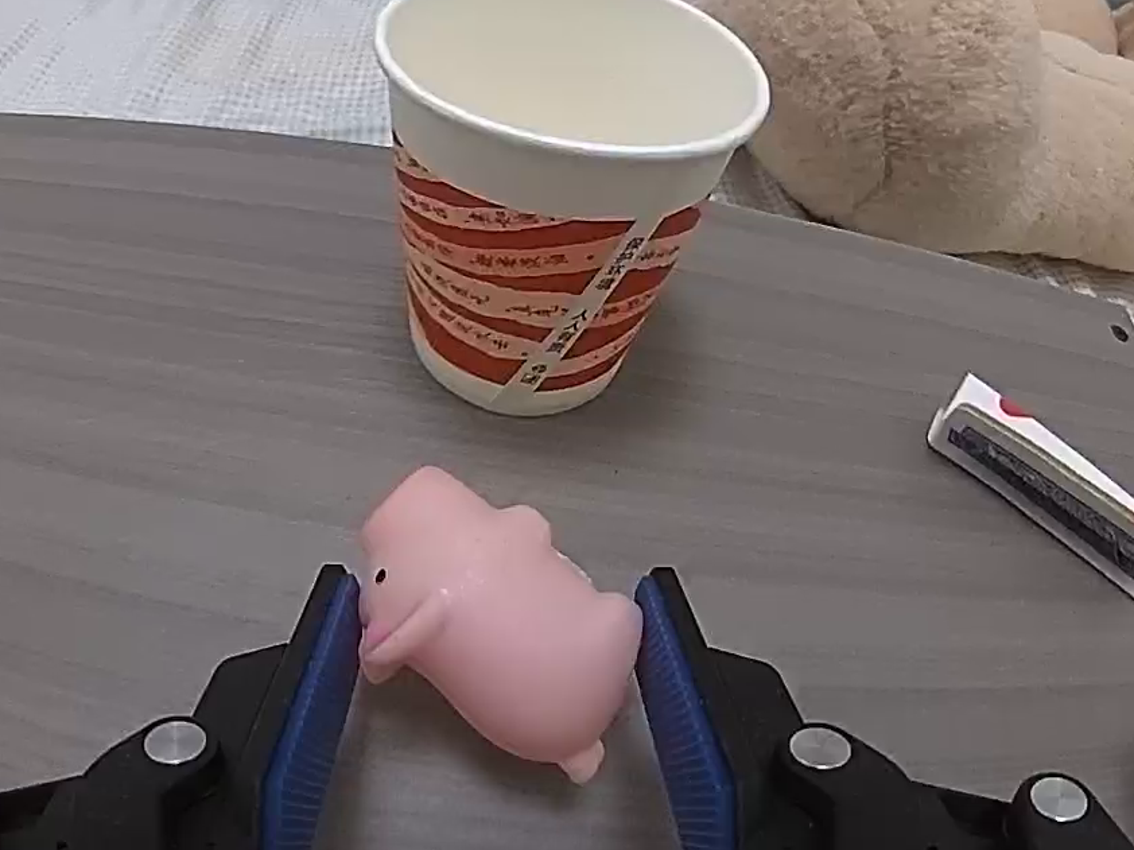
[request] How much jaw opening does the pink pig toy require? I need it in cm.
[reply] 4.1 cm
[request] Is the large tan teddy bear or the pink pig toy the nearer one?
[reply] The pink pig toy
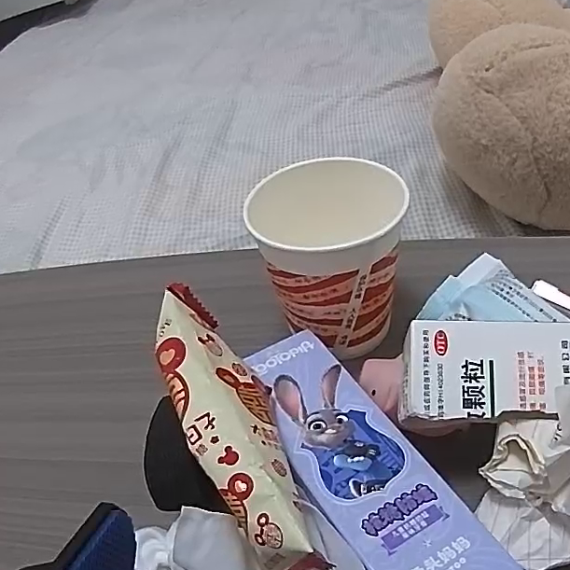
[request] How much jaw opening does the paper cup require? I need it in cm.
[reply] 6.0 cm
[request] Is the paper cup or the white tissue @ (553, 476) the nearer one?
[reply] The white tissue
